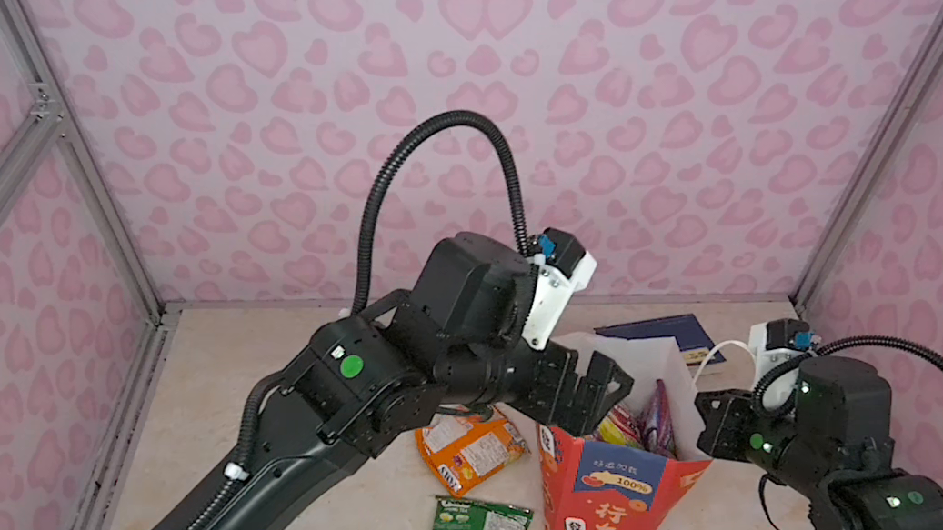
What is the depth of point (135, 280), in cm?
118.2
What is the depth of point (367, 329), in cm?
44.5
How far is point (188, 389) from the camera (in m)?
1.117
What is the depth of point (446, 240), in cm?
44.9
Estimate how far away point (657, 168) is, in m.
1.068
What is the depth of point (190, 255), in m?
1.178
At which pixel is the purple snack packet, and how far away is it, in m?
(657, 430), 0.843 m
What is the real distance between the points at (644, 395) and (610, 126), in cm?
40.7
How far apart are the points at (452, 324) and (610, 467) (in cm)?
37.8
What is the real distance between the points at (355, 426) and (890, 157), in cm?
100.0
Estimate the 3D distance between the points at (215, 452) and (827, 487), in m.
0.818
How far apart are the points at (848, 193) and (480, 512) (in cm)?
78.0
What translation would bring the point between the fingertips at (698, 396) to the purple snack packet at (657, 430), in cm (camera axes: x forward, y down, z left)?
7.8, 4.6, 2.3
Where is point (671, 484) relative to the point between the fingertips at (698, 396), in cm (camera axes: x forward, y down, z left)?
-2.3, 9.4, 3.8
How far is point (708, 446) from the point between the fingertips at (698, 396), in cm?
11.1
